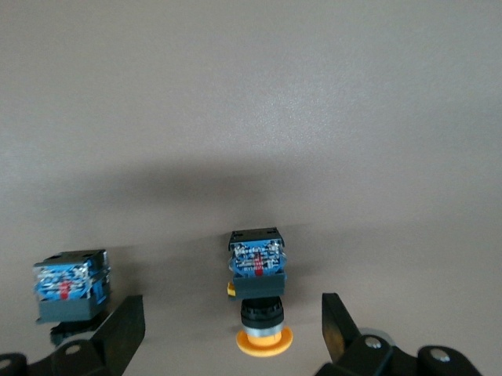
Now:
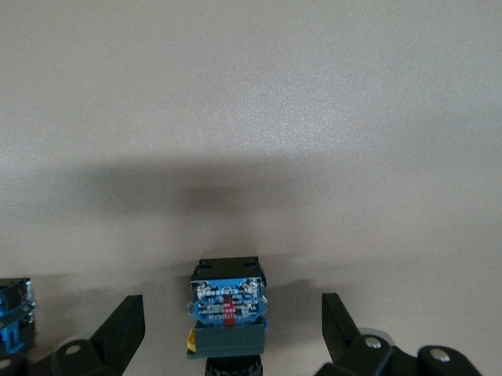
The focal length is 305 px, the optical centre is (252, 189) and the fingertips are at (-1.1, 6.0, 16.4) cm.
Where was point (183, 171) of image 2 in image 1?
[218, 164]
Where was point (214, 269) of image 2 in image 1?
[245, 236]
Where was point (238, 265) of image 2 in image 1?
[262, 232]
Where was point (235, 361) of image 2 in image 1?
[263, 301]
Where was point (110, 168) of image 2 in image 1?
[163, 165]
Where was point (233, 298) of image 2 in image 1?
[261, 255]
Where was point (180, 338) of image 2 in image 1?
[223, 285]
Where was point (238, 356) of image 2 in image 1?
[265, 297]
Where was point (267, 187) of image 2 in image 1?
[281, 174]
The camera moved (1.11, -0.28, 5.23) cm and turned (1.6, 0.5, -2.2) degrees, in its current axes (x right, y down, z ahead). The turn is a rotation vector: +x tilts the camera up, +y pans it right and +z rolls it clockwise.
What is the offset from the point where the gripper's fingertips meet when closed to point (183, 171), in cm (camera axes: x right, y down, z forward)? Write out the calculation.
In image 1: (218, 164)
Lens distortion: small
Without the rotation = (218, 164) rotated by (-1.6, -0.5, 2.2) degrees = (216, 171)
Disparity in x = 216 - 183 = 33 px
Pixels from centre = 216 - 252 = -36 px
Depth = (focal length * move right - pixels from centre * move ahead) / disparity = (305 * 1.11 - (-36) * 5.23) / 33 = (338.55 - (-188.28)) / 33 = 526.83 / 33 = 16.0 cm
Right of the camera = (x - centre x) * depth / focal length = (183 - 252) * 16.0 / 305 = -3.6 cm
Down from the camera = (y - centre y) * depth / focal length = (171 - 189) * 16.0 / 305 = -0.9 cm
Offset = (right, down, depth) - fingertips = (-3.6, -0.9, 16.0) - (-1.1, 6.0, 16.4) = (-2.5, -6.9, -0.4) cm
If I closed now, would that point be between the fingertips? no
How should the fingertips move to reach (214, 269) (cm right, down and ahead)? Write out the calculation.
In image 1: (245, 236)
Lens distortion: small
Without the rotation = (245, 236) rotated by (-1.6, -0.5, 2.2) degrees = (240, 244)
Disparity in x = 240 - 214 = 26 px
Pixels from centre = 240 - 252 = -12 px
Depth = (focal length * move right - pixels from centre * move ahead) / disparity = (305 * 1.11 - (-12) * 5.23) / 26 = (338.55 - (-62.76)) / 26 = 401.31 / 26 = 15.4 cm
Right of the camera = (x - centre x) * depth / focal length = (214 - 252) * 15.4 / 305 = -1.9 cm
Down from the camera = (y - centre y) * depth / focal length = (269 - 189) * 15.4 / 305 = 4.0 cm
Offset = (right, down, depth) - fingertips = (-1.9, 4.0, 15.4) - (-1.1, 6.0, 16.4) = (-0.8, -2.0, -1.0) cm
If I closed now, would that point be between the fingertips? no
